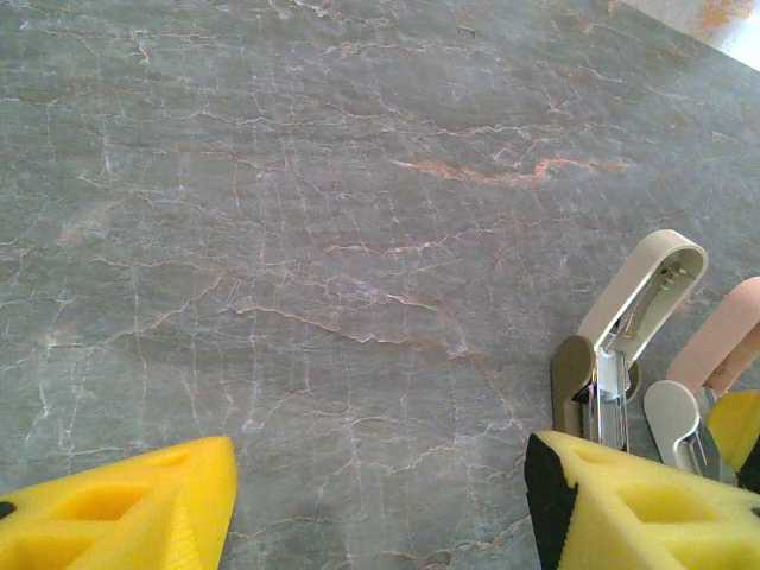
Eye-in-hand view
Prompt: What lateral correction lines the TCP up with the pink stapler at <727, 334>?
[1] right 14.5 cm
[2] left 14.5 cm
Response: 1

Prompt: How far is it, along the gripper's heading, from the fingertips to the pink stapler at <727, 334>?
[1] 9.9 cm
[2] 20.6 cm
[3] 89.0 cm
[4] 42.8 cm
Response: 1

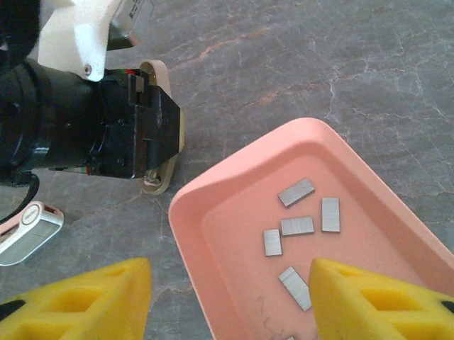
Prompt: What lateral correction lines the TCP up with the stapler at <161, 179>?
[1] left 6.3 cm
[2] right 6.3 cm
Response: 1

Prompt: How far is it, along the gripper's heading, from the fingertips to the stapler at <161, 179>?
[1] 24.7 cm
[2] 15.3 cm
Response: 2

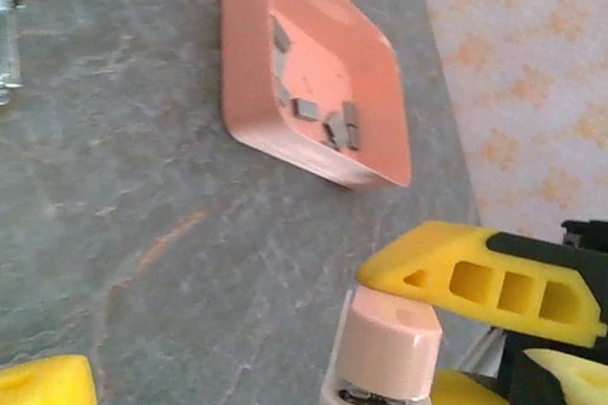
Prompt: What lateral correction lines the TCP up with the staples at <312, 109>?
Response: right 0.8 cm

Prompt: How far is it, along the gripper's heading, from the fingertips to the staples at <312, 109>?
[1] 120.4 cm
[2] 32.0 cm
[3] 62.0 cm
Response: 2

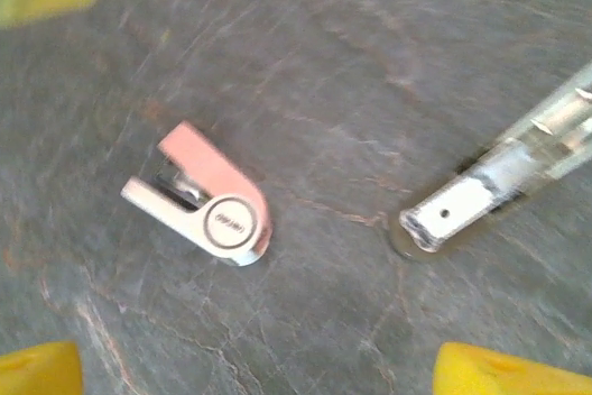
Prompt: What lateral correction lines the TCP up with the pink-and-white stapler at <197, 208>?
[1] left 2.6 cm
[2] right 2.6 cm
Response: 1

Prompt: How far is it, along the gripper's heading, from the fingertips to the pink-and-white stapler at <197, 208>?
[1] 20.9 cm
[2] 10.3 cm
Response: 2

